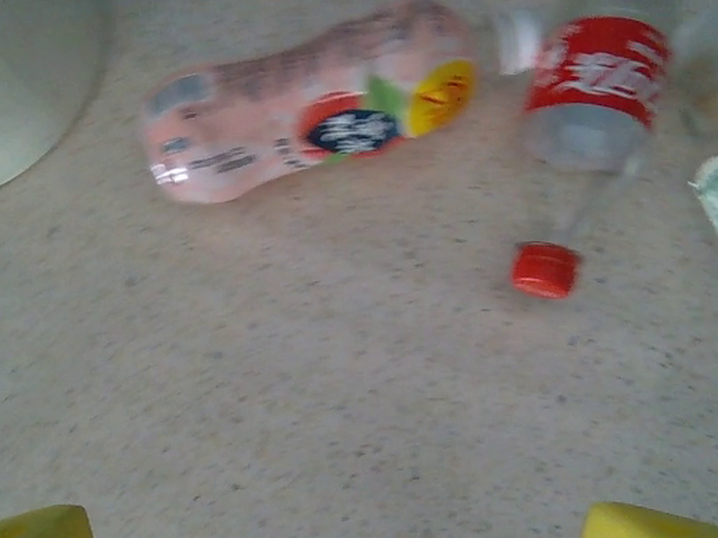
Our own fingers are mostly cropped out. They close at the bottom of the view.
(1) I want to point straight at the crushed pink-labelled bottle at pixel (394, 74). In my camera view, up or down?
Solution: up
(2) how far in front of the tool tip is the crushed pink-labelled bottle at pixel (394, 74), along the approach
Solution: 21.7 cm
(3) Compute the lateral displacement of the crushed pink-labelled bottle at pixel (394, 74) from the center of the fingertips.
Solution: right by 3.0 cm
